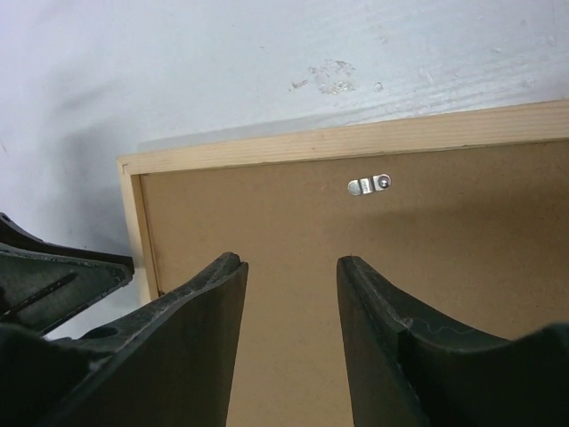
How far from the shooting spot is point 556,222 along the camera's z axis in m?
0.16

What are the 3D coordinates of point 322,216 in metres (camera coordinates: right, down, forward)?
(0.022, 0.002, 0.217)

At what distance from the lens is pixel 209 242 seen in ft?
0.89

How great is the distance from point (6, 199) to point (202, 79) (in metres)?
0.34

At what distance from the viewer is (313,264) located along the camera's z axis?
0.741 ft

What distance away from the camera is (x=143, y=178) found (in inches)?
11.52

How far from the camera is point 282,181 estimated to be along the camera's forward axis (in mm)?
229

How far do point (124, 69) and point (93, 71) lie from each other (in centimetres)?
4.1

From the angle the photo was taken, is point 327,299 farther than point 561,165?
Yes

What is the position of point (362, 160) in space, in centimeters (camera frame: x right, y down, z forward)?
(4.1, -2.7, 19.9)

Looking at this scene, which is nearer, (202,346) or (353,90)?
(202,346)

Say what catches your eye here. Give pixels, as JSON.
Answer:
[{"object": "small metal hanger clip", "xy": [369, 184]}]

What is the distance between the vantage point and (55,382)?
0.04 metres

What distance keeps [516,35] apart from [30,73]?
1.340ft

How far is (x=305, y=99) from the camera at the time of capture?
219 mm

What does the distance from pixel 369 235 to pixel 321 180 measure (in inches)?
1.58

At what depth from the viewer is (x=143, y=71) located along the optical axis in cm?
28.8

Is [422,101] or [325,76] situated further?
[325,76]
